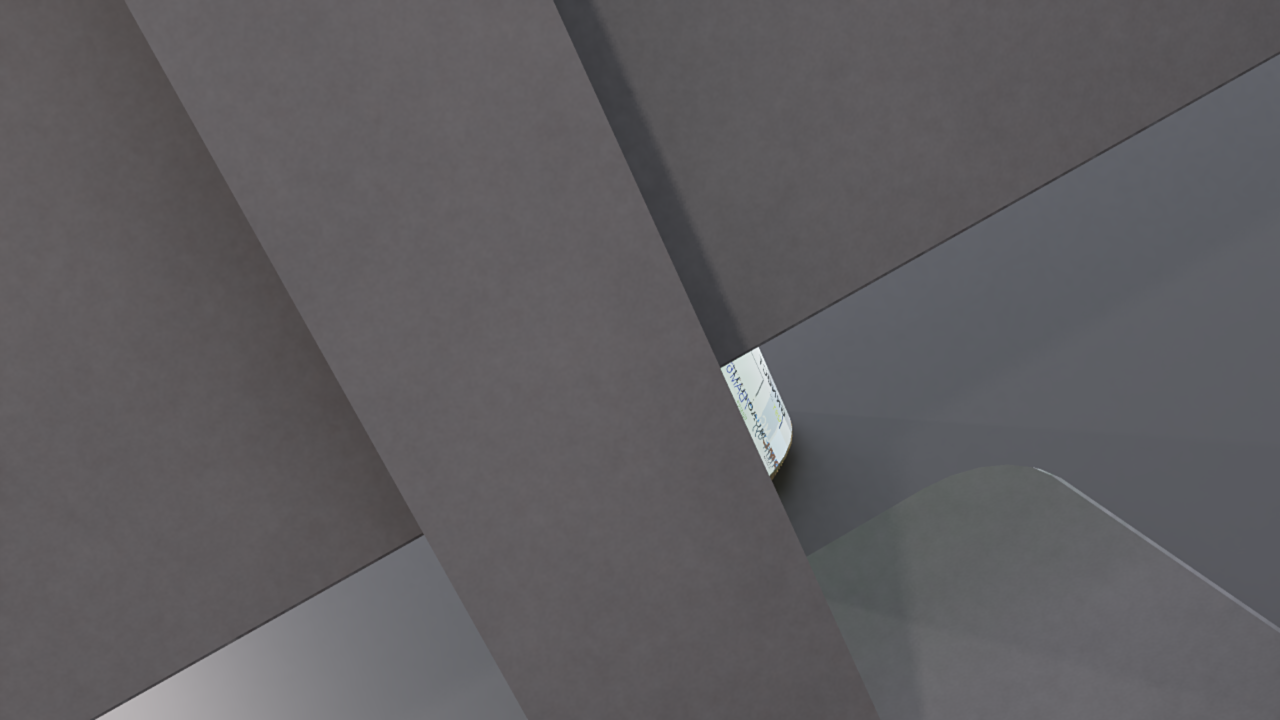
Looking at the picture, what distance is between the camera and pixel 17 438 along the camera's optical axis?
0.294 metres

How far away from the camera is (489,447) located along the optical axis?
29.2 centimetres

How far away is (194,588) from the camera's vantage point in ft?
1.022

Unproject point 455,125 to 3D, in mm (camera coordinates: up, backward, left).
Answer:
(35, -274, 28)

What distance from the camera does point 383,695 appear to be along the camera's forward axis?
0.497m

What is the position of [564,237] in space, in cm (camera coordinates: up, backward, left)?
(1.9, -28.5, 1.2)

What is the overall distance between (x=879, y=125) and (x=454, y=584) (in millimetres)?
110

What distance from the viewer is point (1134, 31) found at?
336 millimetres

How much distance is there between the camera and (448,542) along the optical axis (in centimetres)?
29.4

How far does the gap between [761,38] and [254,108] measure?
3.66 inches

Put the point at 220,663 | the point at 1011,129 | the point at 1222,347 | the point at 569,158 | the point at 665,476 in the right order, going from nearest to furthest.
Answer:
the point at 569,158 < the point at 665,476 < the point at 1011,129 < the point at 1222,347 < the point at 220,663

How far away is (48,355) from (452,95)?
79 mm

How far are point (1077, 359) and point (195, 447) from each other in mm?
274

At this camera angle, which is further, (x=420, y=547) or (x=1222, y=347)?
(x=420, y=547)

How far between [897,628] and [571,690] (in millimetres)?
123

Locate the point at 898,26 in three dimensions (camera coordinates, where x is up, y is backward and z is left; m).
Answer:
(0.058, -0.321, -0.045)

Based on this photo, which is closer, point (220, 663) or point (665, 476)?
point (665, 476)

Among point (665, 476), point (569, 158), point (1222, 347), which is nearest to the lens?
point (569, 158)

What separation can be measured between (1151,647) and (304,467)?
17.6 centimetres

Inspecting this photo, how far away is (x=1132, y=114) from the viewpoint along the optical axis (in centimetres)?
34.2

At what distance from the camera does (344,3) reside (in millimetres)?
264

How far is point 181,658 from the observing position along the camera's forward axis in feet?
1.032
